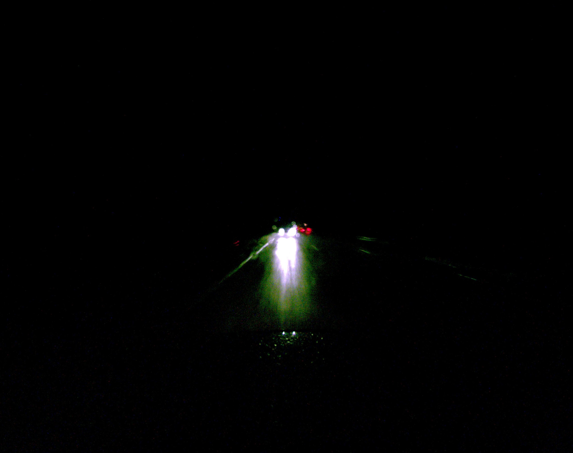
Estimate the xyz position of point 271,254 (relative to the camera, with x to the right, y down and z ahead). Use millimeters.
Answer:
(-983, 1567, 12462)

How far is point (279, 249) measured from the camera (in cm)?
1525

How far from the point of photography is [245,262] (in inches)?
362

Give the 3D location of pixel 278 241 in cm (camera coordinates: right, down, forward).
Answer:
(-111, 145, 2360)

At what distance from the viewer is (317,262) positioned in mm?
9355

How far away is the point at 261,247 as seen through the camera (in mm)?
15216

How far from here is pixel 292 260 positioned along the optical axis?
983 cm

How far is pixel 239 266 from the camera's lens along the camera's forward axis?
27.3ft

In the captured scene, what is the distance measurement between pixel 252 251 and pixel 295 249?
4033 mm

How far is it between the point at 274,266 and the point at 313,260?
2327 millimetres

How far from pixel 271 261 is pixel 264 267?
1458 millimetres

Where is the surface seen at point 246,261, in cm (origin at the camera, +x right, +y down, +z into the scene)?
(-194, 154, 946)

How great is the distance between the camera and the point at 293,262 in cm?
967

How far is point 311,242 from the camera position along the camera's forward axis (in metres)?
21.3

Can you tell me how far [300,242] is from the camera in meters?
20.7
